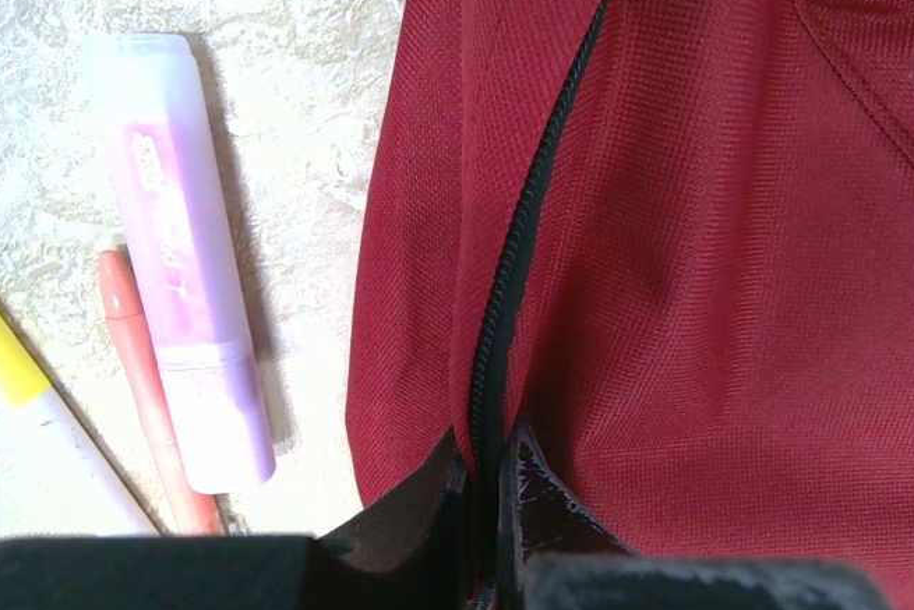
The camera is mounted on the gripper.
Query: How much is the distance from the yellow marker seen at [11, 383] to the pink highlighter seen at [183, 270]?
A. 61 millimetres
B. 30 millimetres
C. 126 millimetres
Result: A
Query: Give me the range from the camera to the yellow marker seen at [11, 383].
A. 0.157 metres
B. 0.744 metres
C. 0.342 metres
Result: A
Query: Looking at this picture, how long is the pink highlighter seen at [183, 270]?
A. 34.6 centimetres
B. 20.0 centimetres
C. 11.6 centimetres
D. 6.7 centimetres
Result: C
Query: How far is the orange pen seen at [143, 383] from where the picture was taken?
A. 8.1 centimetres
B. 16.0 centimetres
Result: B
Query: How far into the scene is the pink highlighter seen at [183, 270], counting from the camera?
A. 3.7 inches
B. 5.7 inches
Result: B
